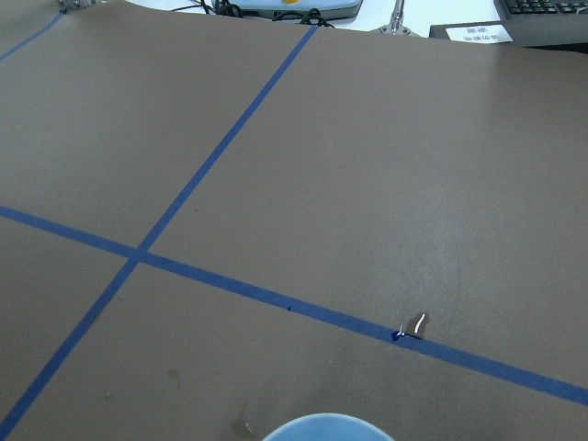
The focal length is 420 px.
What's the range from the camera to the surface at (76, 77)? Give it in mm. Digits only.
536
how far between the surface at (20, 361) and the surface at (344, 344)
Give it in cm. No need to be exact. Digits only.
22
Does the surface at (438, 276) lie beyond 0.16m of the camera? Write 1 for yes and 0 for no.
1
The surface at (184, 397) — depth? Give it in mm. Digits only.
266
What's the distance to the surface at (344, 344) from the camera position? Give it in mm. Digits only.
279
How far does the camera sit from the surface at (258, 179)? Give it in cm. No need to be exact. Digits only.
39
